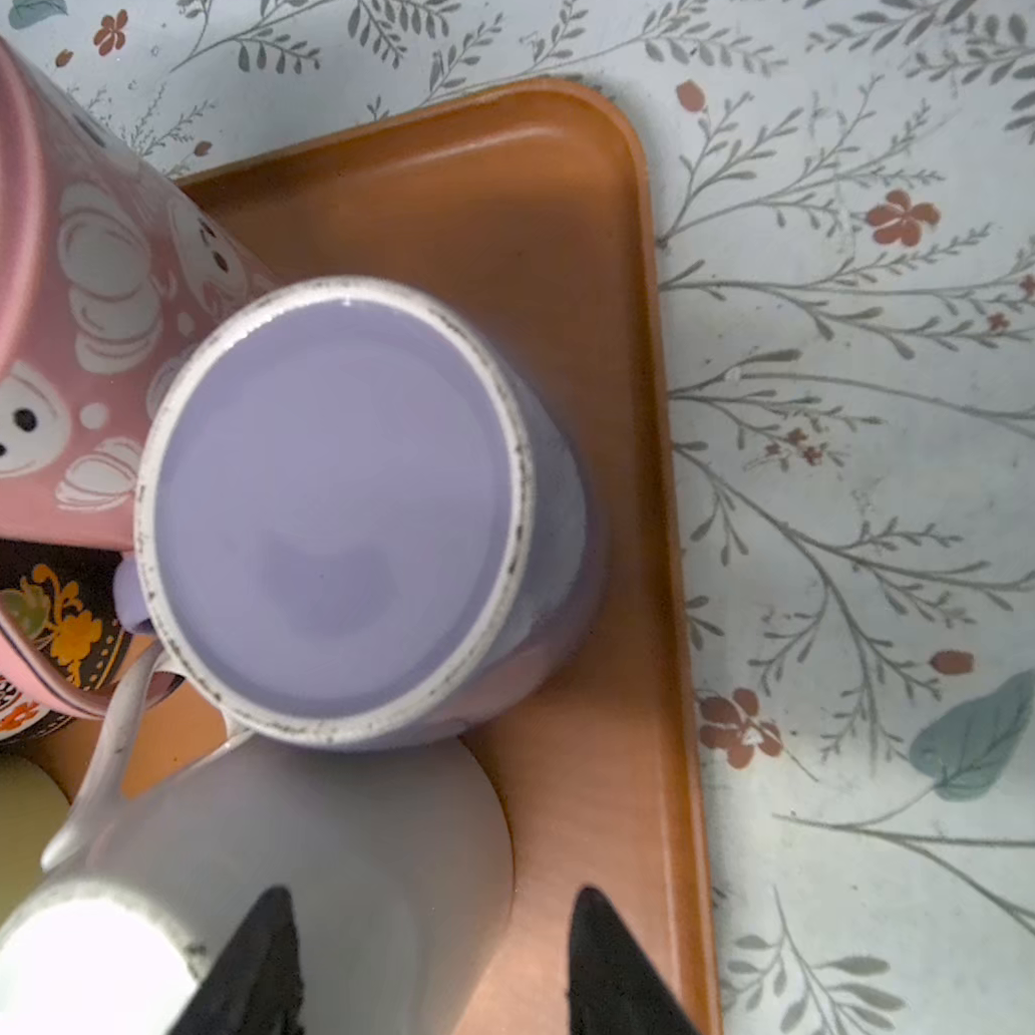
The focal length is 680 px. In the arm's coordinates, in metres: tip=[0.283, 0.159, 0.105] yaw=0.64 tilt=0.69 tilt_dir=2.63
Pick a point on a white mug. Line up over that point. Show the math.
White mug: at (339, 893)
Where the gripper would land: (534, 792)
Offset right in the image ≈ -0.022 m
Offset up in the image ≈ -0.004 m
Image right, in the arm's axes = (cos(yaw), sin(yaw)) = (cos(0.64), sin(0.64)) = (0.802, 0.597)
Image up, in the arm's axes = (-sin(yaw), cos(yaw)) = (-0.597, 0.802)
Move = offset right × image right + offset up × image up = -0.022 × (0.802, 0.597) + (-0.004) × (-0.597, 0.802) = (-0.015, -0.016) m
Goal = tip + move = (0.283, 0.159) + (-0.015, -0.016) = (0.268, 0.143) m
Distance to move = √((-0.015)² + (-0.016)²) = 0.022 m
Lined up before moving (within 0.02 m)? 0.022 ≥ 0.02, so no
